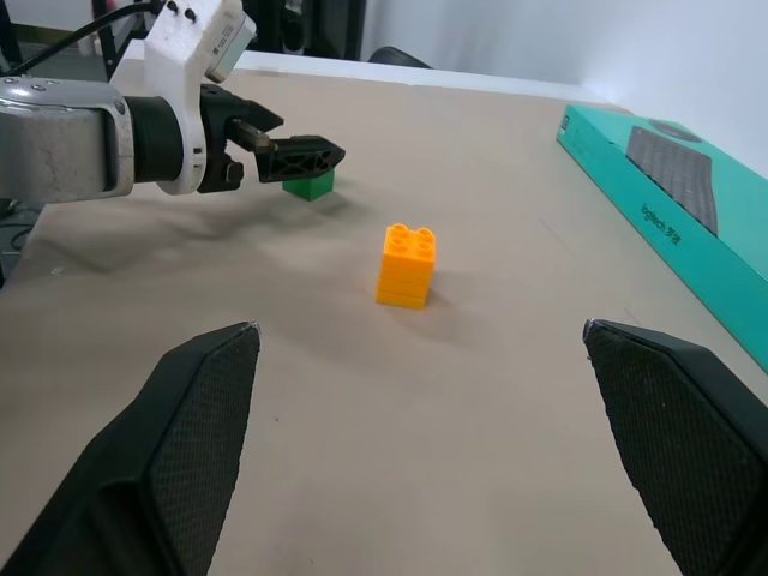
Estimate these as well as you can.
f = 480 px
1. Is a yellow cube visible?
yes
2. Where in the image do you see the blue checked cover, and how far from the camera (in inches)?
not in this picture
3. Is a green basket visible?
no
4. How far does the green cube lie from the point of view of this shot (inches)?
14.4
